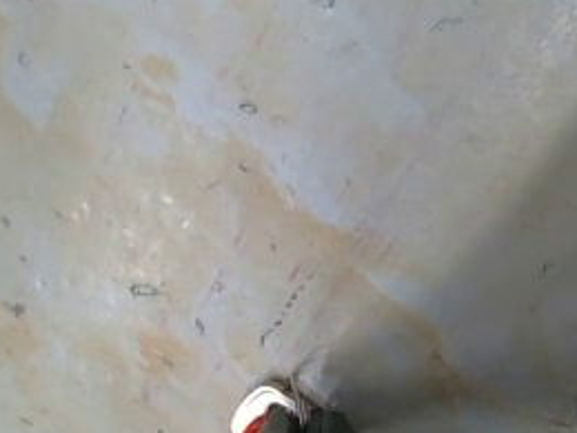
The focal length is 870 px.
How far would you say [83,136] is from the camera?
153 mm

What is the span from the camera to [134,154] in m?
0.148

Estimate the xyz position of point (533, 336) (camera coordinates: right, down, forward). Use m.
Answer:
(0.034, 0.017, 0.119)

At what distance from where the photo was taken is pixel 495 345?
12.3cm

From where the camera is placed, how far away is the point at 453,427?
0.443ft

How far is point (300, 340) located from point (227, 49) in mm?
49

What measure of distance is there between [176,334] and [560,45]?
3.63 inches

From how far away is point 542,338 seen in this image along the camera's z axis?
11.8 cm

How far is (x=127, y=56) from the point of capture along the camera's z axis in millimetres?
139

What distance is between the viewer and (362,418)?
0.479ft

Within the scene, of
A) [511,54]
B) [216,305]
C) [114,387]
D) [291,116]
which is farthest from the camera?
[114,387]

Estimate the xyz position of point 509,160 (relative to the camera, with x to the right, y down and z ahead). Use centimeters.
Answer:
(2.8, -0.7, 11.0)

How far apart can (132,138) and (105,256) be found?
29 millimetres

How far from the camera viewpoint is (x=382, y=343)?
5.34 inches

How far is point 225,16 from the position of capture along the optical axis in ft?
0.408

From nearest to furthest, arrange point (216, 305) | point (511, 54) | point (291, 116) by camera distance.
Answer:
1. point (511, 54)
2. point (291, 116)
3. point (216, 305)

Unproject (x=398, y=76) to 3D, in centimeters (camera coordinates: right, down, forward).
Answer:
(1.4, -1.8, 11.3)

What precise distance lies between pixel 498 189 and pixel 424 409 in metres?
0.043

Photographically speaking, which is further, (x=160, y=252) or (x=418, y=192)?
(x=160, y=252)

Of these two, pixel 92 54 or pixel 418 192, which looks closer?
pixel 418 192

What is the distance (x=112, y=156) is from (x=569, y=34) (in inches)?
3.19

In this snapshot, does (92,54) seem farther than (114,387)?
No
